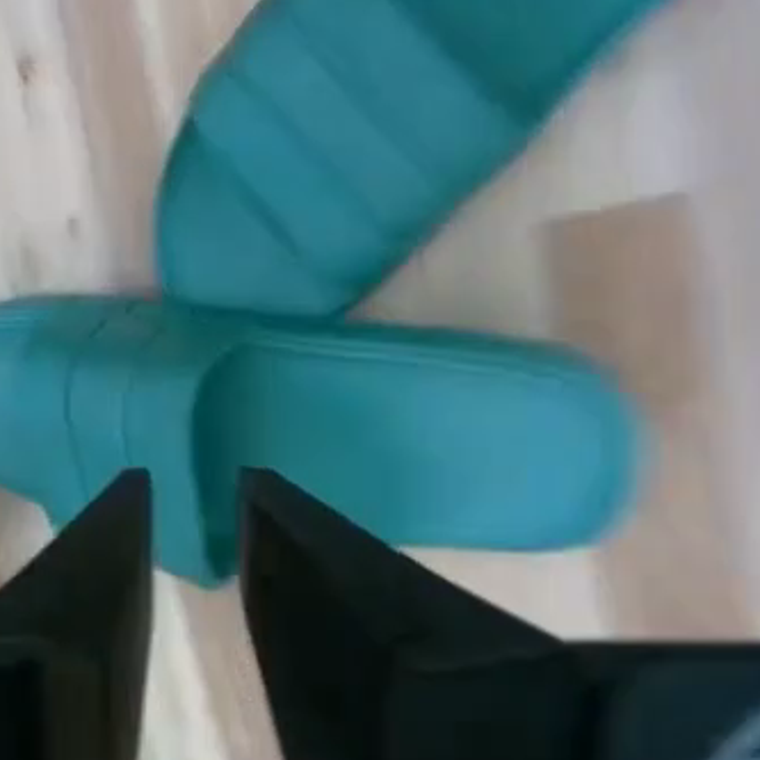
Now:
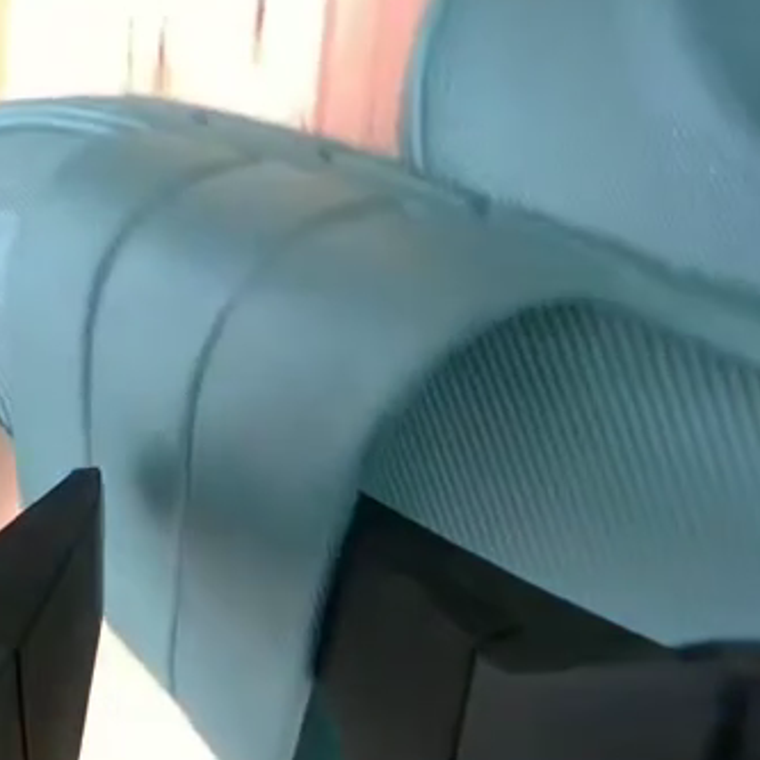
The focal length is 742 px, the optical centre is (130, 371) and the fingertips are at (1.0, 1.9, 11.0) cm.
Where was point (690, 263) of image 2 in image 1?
[273, 311]
